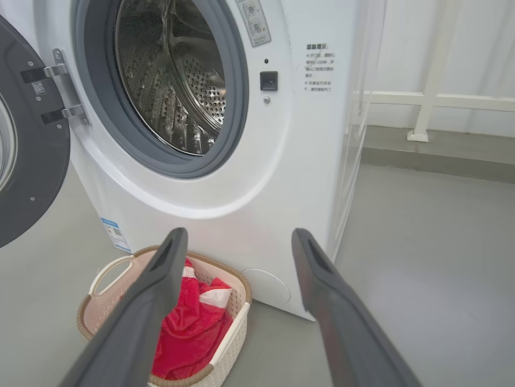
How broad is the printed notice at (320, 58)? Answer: About 3.2 cm.
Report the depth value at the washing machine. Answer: About 83.8 cm.
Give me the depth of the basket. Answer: About 53.0 cm.
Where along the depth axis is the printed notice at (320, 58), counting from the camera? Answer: About 27.9 cm.
